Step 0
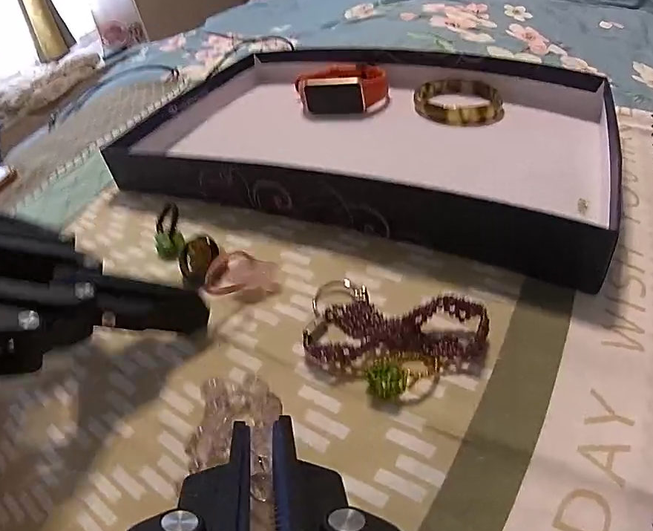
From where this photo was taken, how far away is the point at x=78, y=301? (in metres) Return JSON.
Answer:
{"result_m": 0.132}
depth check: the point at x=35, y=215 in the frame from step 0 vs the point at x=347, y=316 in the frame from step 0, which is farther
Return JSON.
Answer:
{"result": "point at x=35, y=215 in the frame from step 0"}
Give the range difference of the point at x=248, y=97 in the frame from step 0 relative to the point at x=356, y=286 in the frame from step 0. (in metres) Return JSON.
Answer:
{"result_m": 0.188}
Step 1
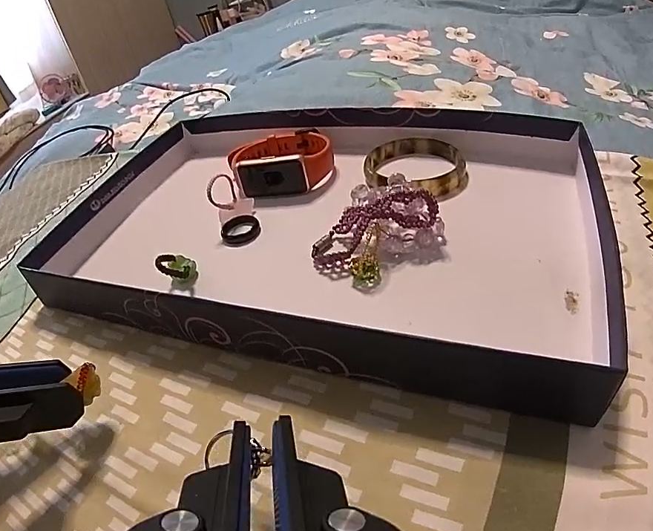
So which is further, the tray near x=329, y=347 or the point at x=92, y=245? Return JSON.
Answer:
{"result": "point at x=92, y=245"}
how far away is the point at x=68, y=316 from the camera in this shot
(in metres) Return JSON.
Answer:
{"result_m": 0.231}
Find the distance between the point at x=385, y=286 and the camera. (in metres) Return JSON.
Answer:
{"result_m": 0.203}
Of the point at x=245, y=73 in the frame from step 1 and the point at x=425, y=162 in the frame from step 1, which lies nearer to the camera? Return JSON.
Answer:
{"result": "point at x=425, y=162 in the frame from step 1"}
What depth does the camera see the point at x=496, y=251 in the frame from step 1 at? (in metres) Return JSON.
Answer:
{"result_m": 0.209}
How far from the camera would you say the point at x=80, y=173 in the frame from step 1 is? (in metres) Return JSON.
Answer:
{"result_m": 0.407}
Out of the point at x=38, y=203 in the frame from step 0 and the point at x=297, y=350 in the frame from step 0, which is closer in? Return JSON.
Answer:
{"result": "point at x=297, y=350 in the frame from step 0"}
